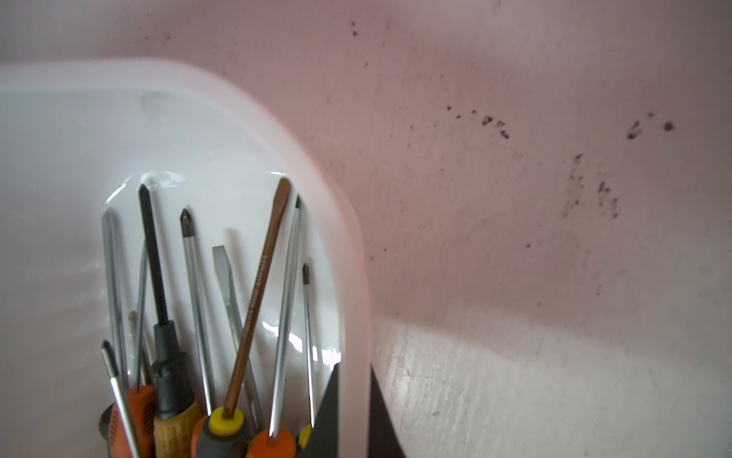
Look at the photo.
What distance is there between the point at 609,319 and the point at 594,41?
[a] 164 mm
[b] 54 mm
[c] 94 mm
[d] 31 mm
[c]
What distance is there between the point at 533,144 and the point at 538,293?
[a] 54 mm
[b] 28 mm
[a]
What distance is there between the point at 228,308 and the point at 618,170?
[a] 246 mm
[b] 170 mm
[b]
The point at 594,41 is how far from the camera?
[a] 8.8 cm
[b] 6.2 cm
[a]
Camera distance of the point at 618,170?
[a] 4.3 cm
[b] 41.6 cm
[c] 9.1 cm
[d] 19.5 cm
[c]
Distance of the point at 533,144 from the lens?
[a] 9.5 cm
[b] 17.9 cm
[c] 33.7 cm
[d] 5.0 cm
[a]
